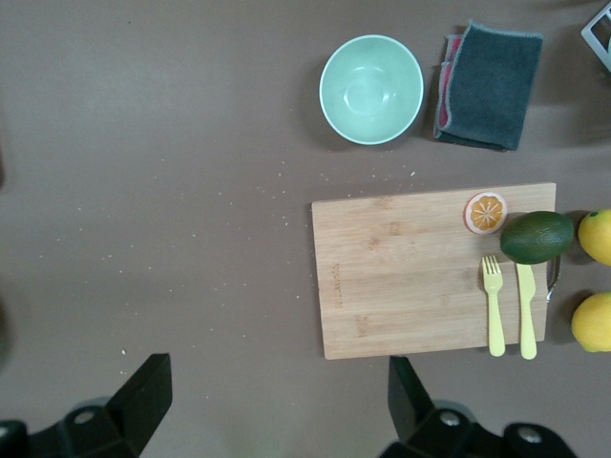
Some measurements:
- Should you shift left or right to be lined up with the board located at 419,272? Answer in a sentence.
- Compared with the jaws, the board located at 419,272 is off to the right.
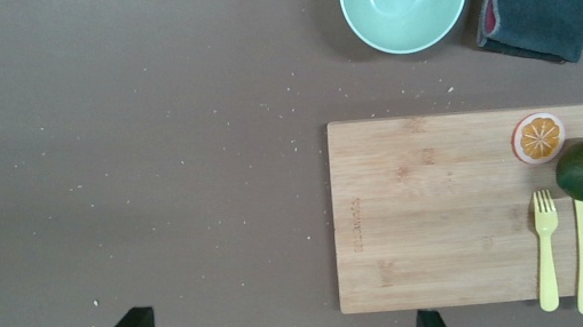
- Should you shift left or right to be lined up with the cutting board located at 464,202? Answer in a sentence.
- Compared with the jaws, the cutting board located at 464,202 is off to the right.
